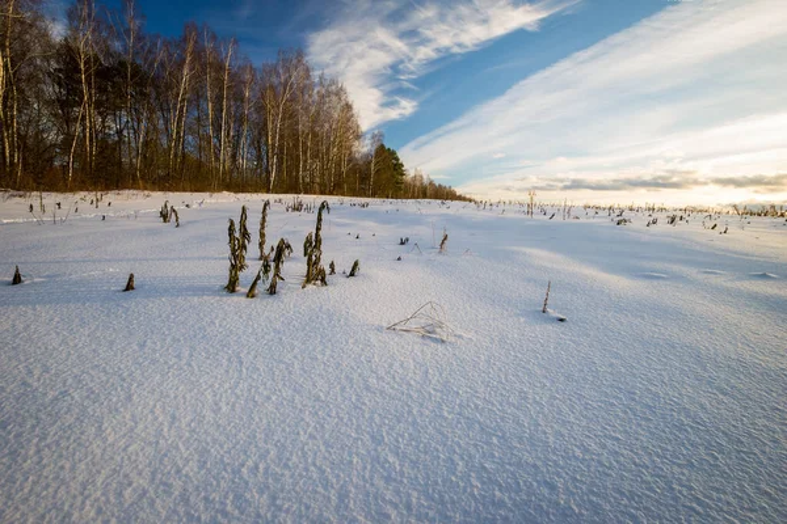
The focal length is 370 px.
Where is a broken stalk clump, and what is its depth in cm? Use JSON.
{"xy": [315, 252], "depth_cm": 254.7}
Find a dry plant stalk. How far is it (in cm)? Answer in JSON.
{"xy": [425, 322], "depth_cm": 201.1}
